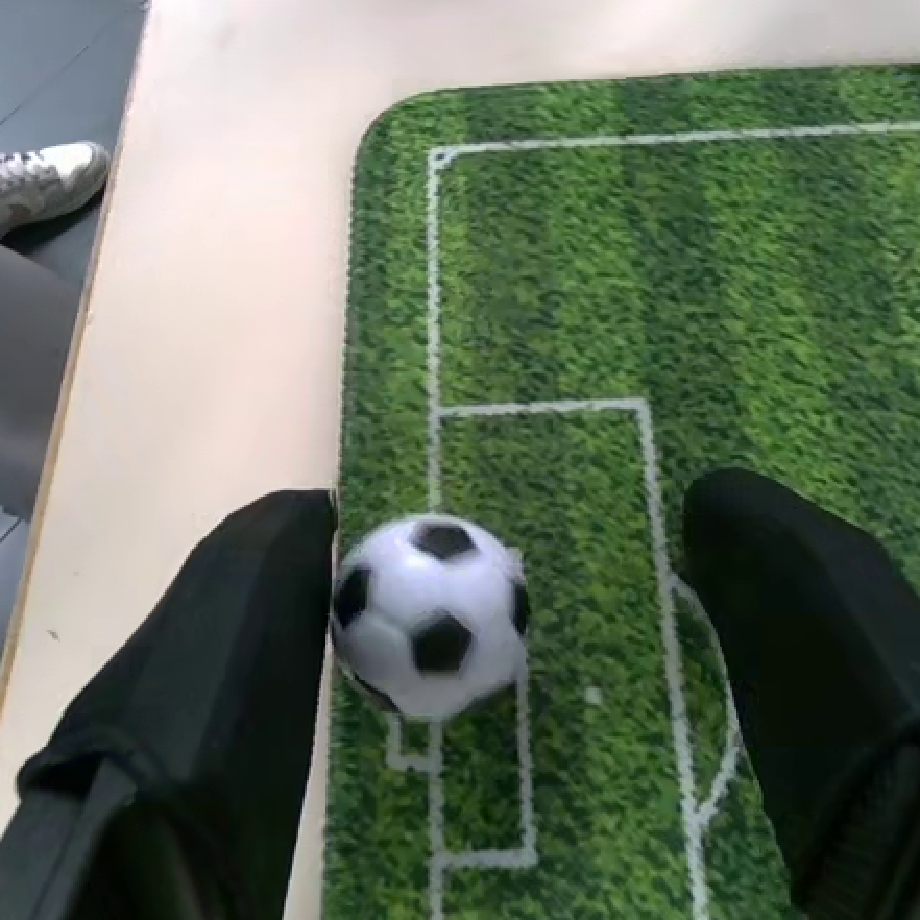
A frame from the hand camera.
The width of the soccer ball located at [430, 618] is 2.2 cm.
